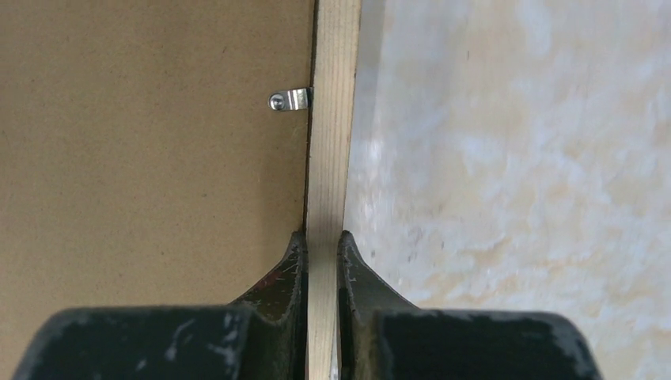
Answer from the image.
Q1. I'd like the distance from the camera to point x=627, y=115.
A: 3.5 cm
B: 5.9 cm
C: 16.5 cm
D: 9.9 cm
A1. C

Q2. Checking: how far is point x=126, y=119 from my camera right now?
A: 13.5 cm
B: 23.9 cm
C: 4.3 cm
D: 7.6 cm
A2. A

Q3. Let me know the depth of point x=268, y=283.
A: 30.0 cm
B: 54.8 cm
C: 9.0 cm
D: 16.5 cm
A3. C

